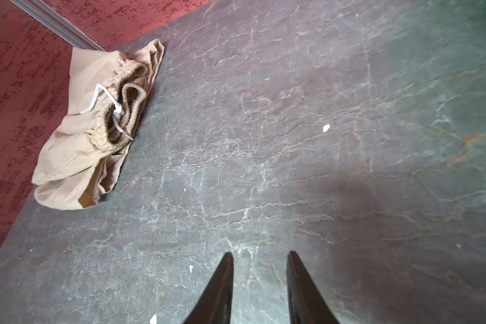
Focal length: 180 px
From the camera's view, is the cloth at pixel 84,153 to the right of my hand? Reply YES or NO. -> NO
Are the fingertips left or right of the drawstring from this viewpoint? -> right
